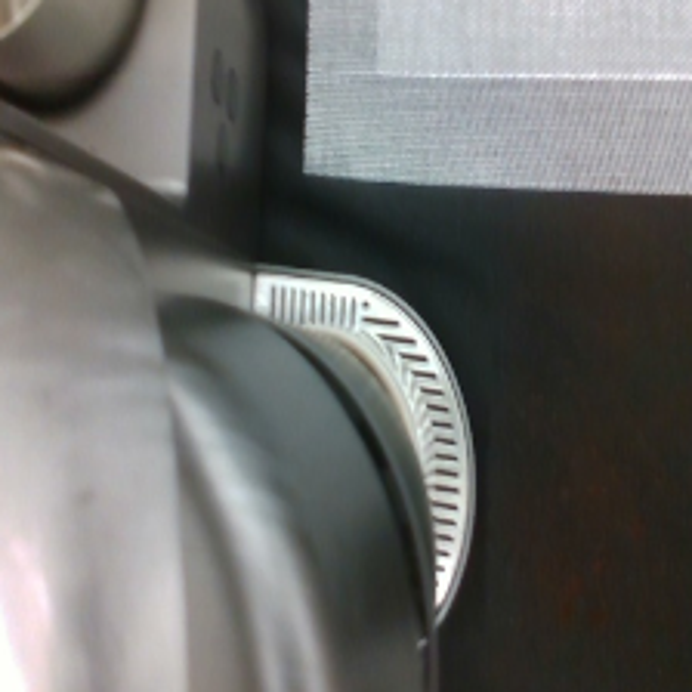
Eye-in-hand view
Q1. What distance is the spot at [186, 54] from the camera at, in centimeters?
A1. 31.6 centimeters

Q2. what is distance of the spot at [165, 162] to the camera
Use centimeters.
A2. 31.5 centimeters

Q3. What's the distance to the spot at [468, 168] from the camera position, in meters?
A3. 0.435 meters

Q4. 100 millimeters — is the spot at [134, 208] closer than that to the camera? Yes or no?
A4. No

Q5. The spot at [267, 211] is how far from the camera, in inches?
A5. 17.5 inches

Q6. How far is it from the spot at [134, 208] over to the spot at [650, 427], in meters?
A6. 0.290 meters

